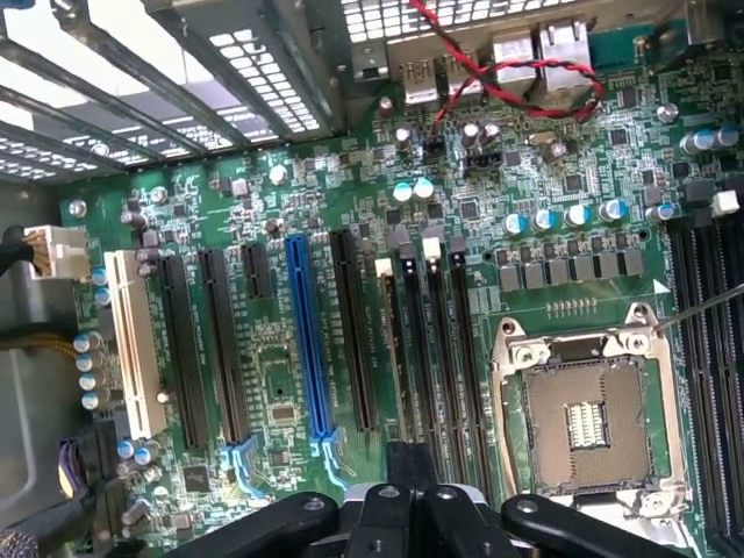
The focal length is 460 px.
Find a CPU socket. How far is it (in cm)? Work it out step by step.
Pixel: (588, 423)
Endpoints: (498, 440), (678, 423)
Size in the image = √((678 − 498)² + (440 − 423)²) = 181 px
Real size ≈ 7.8 cm
Distance from the camera = focal length × real size / size in the image = 460 × 7.8 / 181 = 19.8 cm
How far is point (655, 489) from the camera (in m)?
0.196
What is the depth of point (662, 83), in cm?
19.3
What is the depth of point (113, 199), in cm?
21.8
